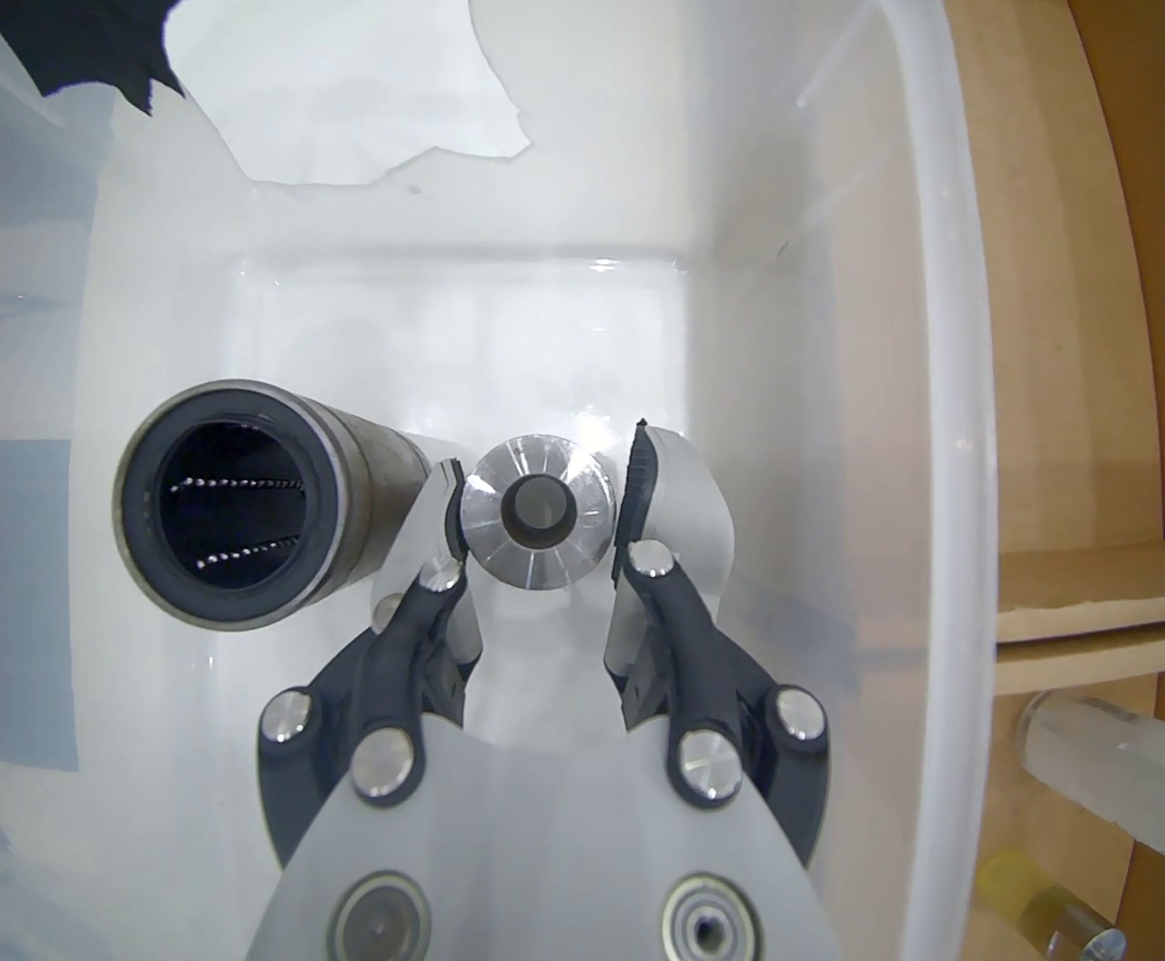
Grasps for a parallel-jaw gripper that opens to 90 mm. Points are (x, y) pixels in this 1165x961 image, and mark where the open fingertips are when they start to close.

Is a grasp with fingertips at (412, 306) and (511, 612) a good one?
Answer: No

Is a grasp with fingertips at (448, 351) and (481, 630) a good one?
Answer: No

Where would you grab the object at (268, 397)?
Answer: [[301, 359], [313, 642]]

